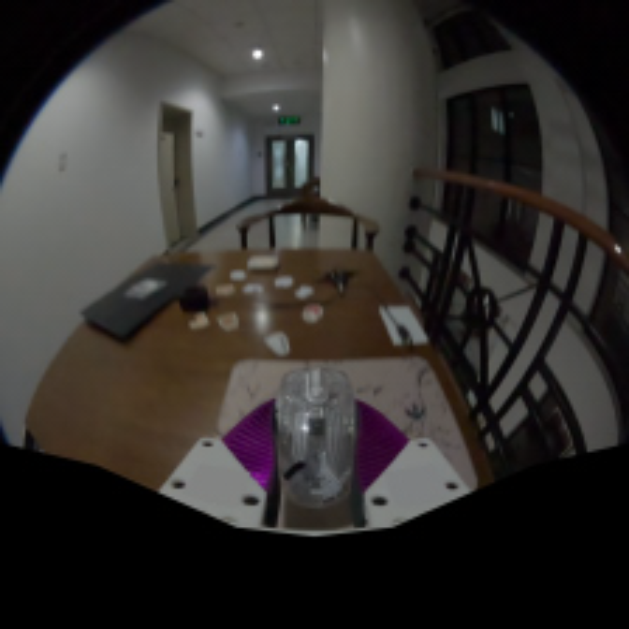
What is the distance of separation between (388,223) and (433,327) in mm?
706

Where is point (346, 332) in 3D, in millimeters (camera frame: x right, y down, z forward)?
(49, 30, 379)

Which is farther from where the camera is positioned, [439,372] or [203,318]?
[203,318]

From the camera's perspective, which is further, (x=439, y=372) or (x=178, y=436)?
(x=439, y=372)

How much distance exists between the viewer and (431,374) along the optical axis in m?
0.301

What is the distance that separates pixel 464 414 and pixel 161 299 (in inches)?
22.00

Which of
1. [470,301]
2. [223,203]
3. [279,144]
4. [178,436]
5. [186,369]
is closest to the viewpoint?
[178,436]

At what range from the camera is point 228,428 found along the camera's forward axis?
0.232 m

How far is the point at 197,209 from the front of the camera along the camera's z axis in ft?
11.281

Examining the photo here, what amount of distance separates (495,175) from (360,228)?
145.75 inches

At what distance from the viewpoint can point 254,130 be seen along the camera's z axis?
16.973ft

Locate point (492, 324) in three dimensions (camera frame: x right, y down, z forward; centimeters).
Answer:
(64.6, 3.9, 72.0)

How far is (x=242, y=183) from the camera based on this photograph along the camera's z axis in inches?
210.94

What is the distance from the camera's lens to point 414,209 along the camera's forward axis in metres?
1.361

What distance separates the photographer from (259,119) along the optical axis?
4975 mm

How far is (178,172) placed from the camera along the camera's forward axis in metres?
2.818

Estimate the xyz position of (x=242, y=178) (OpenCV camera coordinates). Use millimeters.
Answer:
(-1796, -3371, 5272)

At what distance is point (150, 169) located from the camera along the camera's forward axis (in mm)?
1928

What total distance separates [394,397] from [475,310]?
783mm

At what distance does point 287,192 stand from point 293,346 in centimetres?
684.6

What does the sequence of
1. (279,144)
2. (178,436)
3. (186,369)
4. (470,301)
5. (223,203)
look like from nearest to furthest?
(178,436) → (186,369) → (470,301) → (223,203) → (279,144)

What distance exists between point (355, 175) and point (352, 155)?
0.451 feet

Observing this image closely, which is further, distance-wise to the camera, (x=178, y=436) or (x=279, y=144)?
(x=279, y=144)
